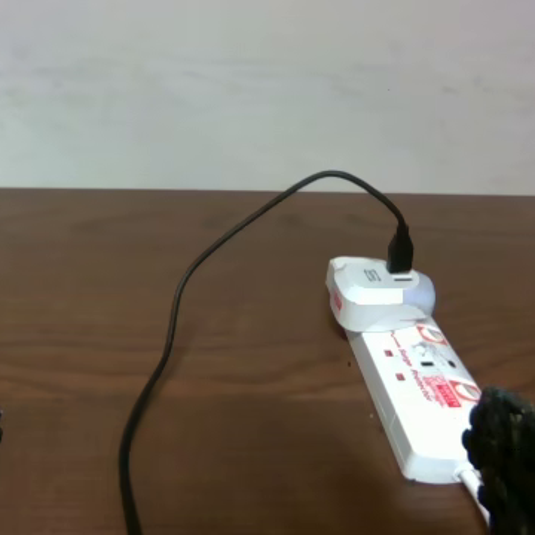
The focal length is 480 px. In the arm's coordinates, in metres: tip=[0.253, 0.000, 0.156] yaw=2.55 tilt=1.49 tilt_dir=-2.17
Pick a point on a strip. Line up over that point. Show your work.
Strip: at (418, 399)
Going straight down, the gripper lands: below the picture
Gap right in the picture: about 0.123 m
Gap up in the picture: about 0.147 m
Picture right, in the arm's axes = (cos(yaw), sin(yaw)) = (cos(2.55), sin(2.55)) = (-0.830, 0.558)
Picture up, in the arm's axes = (-sin(yaw), cos(yaw)) = (-0.558, -0.830)
Move = gap right * picture right + gap up * picture up = 0.123 * (-0.830, 0.558) + 0.147 * (-0.558, -0.830) = (-0.184, -0.053) m
New position = tip + move = (0.253, 0.000) + (-0.184, -0.053) = (0.069, -0.053) m
Length of the move = sqrt((-0.184)^2 + (-0.053)^2) = 0.191 m
Lined up to begin with (within 0.02 m)? 0.191 >= 0.02, so no
